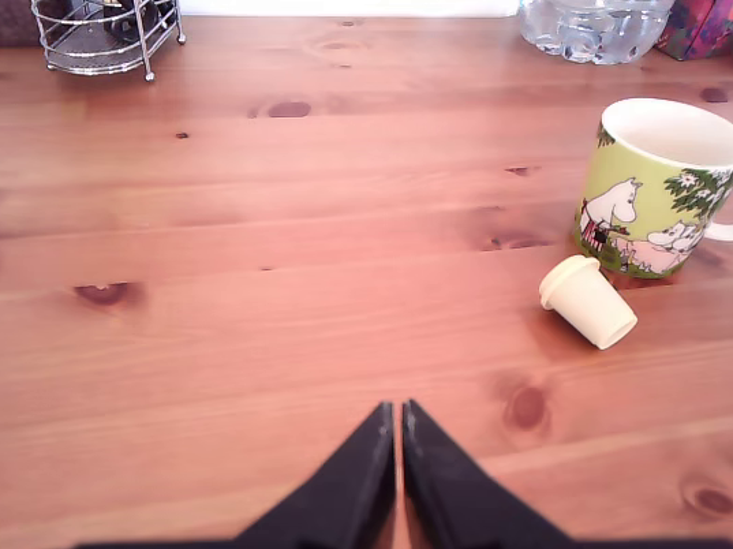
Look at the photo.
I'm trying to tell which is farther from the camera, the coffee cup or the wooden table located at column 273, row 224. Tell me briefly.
The farther one is the wooden table.
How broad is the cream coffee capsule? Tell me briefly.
29 mm or so.
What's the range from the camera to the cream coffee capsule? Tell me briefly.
That's 319 mm.
